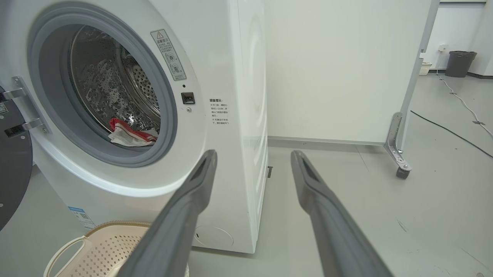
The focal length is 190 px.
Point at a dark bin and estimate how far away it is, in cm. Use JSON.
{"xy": [456, 67], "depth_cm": 224.4}
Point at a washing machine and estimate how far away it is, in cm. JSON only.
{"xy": [151, 64], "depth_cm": 30.8}
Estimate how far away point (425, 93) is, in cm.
171.3
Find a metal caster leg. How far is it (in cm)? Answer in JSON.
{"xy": [404, 168], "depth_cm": 75.2}
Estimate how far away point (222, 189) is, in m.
0.408
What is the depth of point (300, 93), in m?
0.831
